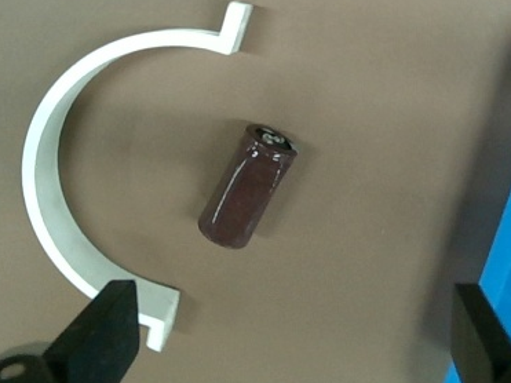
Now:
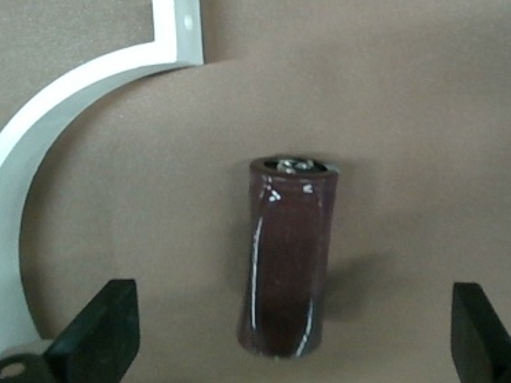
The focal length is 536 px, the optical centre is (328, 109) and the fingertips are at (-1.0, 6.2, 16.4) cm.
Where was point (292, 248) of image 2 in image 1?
[254, 187]
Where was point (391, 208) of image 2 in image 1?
[318, 181]
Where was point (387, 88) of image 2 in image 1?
[346, 111]
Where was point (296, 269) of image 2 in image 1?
[252, 200]
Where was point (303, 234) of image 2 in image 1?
[264, 181]
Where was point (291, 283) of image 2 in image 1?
[246, 207]
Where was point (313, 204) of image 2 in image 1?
[276, 167]
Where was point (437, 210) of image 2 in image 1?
[345, 192]
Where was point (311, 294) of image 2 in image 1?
[254, 217]
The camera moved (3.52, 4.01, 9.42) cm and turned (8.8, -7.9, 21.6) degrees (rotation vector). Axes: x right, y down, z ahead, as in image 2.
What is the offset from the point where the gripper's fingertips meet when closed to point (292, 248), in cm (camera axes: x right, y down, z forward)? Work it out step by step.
In image 1: (254, 187)
Lens distortion: small
With the camera's turn undone = (254, 187) rotated by (-8.8, 7.9, -21.6) degrees = (376, 280)
Disparity in x = 376 - 292 = 84 px
Pixels from centre = 376 - 328 = 48 px
Depth = (focal length × move right - pixels from centre × move ahead) / disparity = (536 × 3.52 - 48 × 9.42) / 84 = (1886.72 - 452.16) / 84 = 1434.56 / 84 = 17.1 cm
Right of the camera = (x - centre x) × depth / focal length = (292 - 328) × 17.1 / 536 = -1.1 cm
Down from the camera = (y - centre y) × depth / focal length = (248 - 109) × 17.1 / 536 = 4.4 cm
From the fingertips = (right, down, depth) - fingertips = (-1.1, 4.4, 17.1) - (-1.0, 6.2, 16.4) = (-0.1, -1.8, 0.7) cm
Between the fingers? maybe
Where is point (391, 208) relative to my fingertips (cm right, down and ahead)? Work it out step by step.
In image 1: (318, 181)
Lens distortion: small
With the camera's turn undone = (318, 181) rotated by (-8.8, 7.9, -21.6) degrees = (436, 251)
Disparity in x = 436 - 391 = 45 px
Pixels from centre = 436 - 328 = 108 px
Depth = (focal length × move right - pixels from centre × move ahead) / disparity = (536 × 3.52 - 108 × 9.42) / 45 = (1886.72 - 1017.36) / 45 = 869.36 / 45 = 19.3 cm
Right of the camera = (x - centre x) × depth / focal length = (391 - 328) × 19.3 / 536 = 2.3 cm
Down from the camera = (y - centre y) × depth / focal length = (208 - 109) × 19.3 / 536 = 3.6 cm
From the fingertips = (right, down, depth) - fingertips = (2.3, 3.6, 19.3) - (-1.0, 6.2, 16.4) = (3.3, -2.6, 2.9) cm
Between the fingers? no
